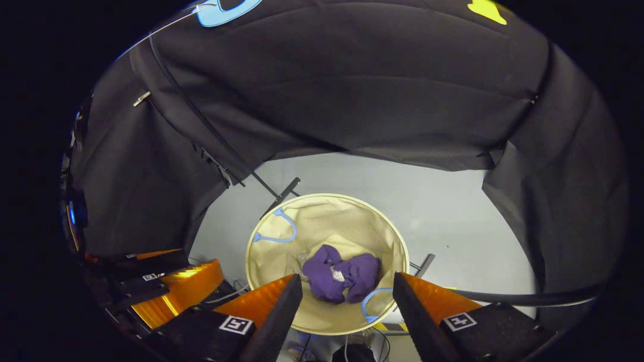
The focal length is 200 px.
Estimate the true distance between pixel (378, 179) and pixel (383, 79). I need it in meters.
Looks like 0.594 m.
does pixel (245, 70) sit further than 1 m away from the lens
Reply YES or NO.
NO
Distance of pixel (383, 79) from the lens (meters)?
I'd estimate 0.550 m.
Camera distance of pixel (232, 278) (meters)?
0.991 m, roughly.
